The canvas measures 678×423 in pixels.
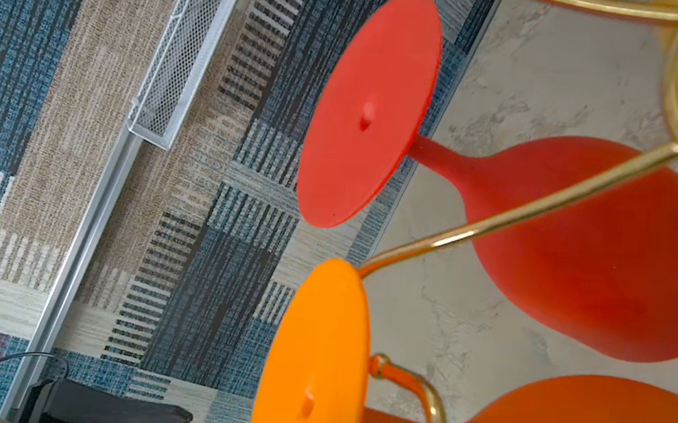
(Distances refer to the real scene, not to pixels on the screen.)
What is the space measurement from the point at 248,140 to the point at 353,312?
2.065 feet

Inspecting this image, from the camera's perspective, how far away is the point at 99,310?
0.68 meters

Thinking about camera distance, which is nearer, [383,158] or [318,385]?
[318,385]

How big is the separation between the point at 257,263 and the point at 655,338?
632mm

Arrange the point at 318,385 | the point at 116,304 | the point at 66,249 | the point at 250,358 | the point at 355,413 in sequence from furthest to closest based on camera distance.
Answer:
the point at 250,358, the point at 116,304, the point at 66,249, the point at 318,385, the point at 355,413

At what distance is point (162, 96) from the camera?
60.0 cm

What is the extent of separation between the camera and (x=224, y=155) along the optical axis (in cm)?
69.6

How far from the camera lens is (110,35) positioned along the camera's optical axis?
1.964 feet

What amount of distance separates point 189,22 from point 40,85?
20.7 centimetres

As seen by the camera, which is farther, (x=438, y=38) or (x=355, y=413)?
(x=438, y=38)

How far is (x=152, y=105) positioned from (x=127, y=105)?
56 millimetres

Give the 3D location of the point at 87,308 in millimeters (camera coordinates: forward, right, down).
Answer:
(669, -383, 138)

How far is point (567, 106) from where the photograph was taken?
0.54 metres

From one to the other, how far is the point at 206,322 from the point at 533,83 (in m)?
0.58

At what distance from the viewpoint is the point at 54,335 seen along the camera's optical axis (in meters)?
0.64

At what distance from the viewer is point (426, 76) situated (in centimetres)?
13.1

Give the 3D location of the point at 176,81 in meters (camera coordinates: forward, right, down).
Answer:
(0.600, -0.214, -0.157)

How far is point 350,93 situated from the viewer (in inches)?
6.77

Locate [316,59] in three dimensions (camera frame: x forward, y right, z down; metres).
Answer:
(0.714, -0.038, -0.212)

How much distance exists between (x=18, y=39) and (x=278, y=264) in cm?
46.3

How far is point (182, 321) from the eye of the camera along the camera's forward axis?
28.92 inches

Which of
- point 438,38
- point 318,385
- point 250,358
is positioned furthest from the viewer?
point 250,358
